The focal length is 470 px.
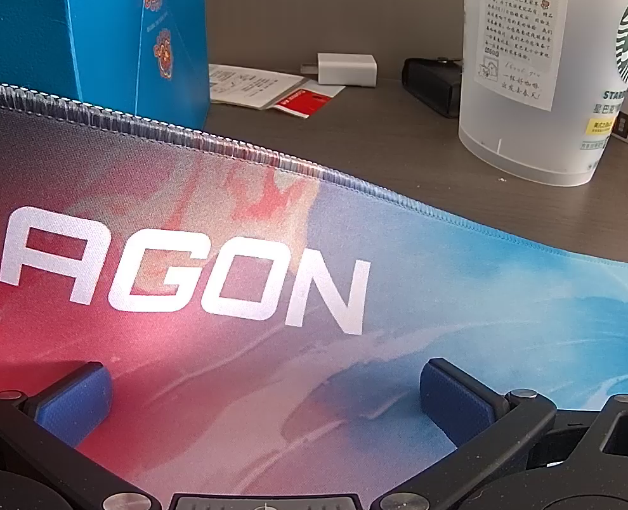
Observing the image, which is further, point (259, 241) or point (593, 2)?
point (593, 2)

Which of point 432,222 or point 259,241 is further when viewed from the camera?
point 432,222

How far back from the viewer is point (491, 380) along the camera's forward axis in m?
0.165

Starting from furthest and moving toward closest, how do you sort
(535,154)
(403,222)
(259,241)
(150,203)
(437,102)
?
(437,102), (535,154), (403,222), (259,241), (150,203)

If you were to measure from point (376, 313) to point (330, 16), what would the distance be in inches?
13.22

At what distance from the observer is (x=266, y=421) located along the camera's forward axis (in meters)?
0.150

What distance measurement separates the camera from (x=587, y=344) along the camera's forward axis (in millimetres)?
179

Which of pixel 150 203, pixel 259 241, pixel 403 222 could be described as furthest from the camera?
pixel 403 222

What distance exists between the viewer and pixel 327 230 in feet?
0.575

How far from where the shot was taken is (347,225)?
7.07 inches

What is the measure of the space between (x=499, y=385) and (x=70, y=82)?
0.554 ft

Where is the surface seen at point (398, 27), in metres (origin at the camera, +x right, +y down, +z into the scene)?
(0.082, -0.211, 0.406)

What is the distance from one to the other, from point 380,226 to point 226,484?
112mm

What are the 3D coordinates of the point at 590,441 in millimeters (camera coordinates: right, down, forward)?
(53, 34, 74)

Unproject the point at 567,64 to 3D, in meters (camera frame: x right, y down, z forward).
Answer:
(0.154, -0.112, 0.241)

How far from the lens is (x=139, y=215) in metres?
0.126

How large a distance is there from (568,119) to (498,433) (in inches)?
9.94

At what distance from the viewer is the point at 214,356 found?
0.163m

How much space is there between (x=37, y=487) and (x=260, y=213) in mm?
111

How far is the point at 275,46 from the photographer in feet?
1.428

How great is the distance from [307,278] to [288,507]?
0.382 feet

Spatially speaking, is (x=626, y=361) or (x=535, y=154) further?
(x=535, y=154)

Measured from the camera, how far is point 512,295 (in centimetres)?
19.6
